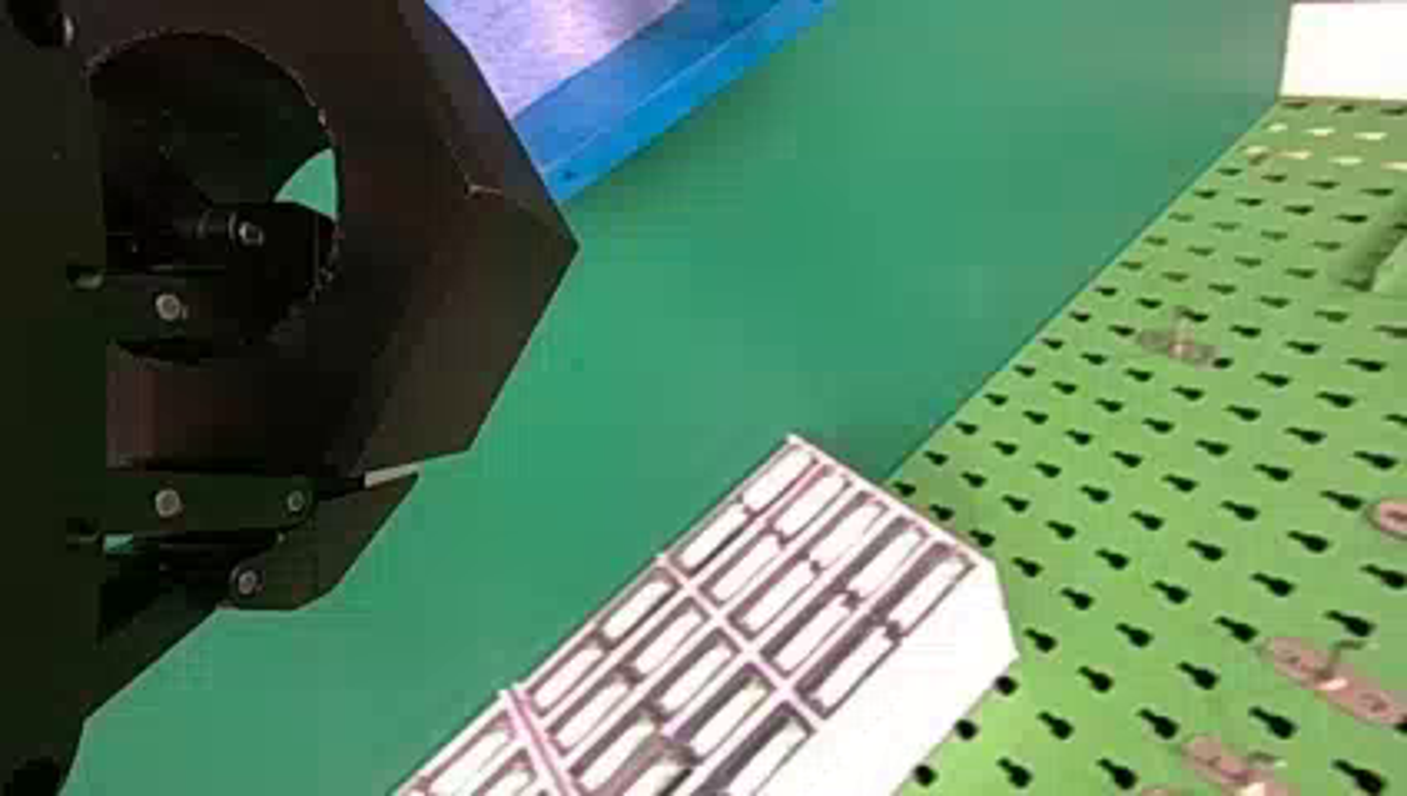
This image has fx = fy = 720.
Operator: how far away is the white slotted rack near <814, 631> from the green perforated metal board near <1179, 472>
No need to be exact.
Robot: about 0.39 meters
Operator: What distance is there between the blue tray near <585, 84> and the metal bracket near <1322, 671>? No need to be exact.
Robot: about 0.63 meters
